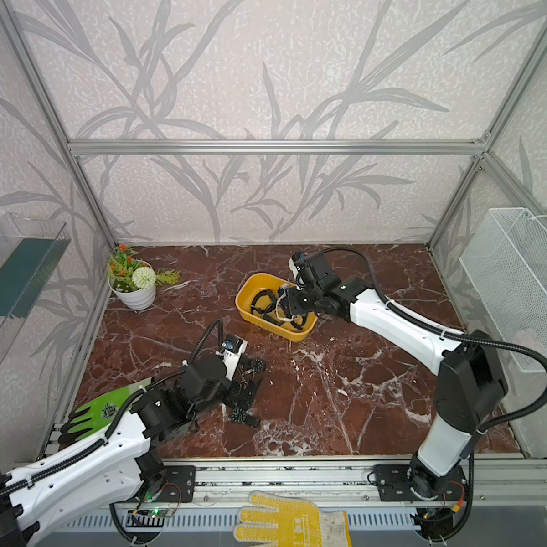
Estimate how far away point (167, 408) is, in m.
0.57
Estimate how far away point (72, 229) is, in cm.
102.8
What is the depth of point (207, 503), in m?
0.73
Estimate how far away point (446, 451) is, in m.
0.58
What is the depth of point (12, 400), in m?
0.78
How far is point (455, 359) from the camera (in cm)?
46.7
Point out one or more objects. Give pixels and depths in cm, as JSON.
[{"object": "aluminium front rail", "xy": [160, 483], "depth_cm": 66.6}, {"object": "potted artificial plant", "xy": [133, 281], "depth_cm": 94.0}]
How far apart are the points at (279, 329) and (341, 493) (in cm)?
40.5
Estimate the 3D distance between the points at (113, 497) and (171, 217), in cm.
84.1
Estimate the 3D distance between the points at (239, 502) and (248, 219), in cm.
83.2
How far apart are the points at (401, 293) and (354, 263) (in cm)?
18.6
